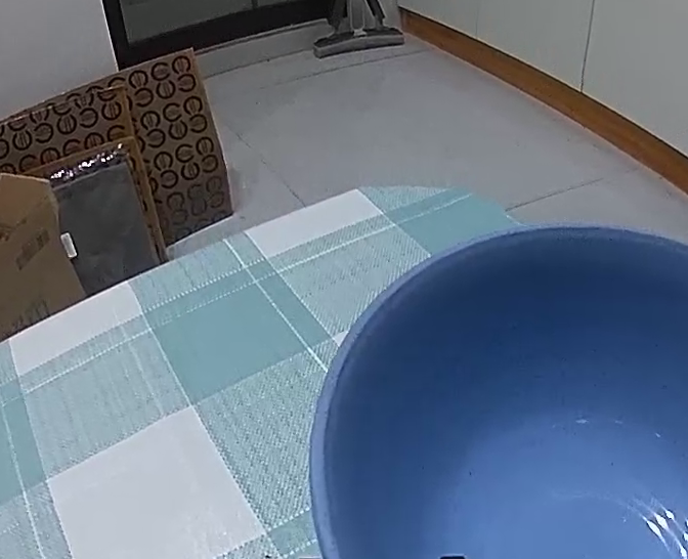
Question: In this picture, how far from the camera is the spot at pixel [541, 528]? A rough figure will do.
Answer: Approximately 0.19 m.

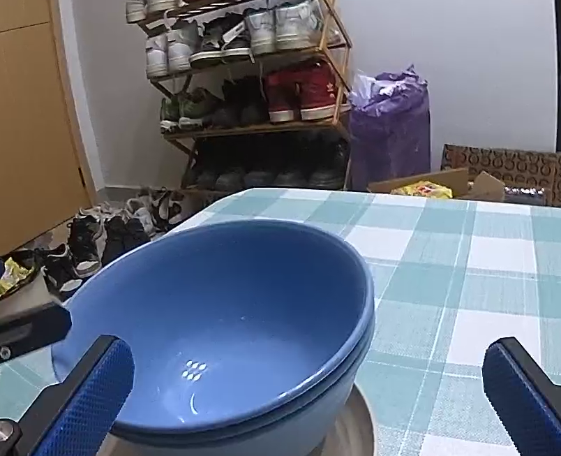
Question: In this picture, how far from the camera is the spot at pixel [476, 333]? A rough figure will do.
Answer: Approximately 0.32 m.

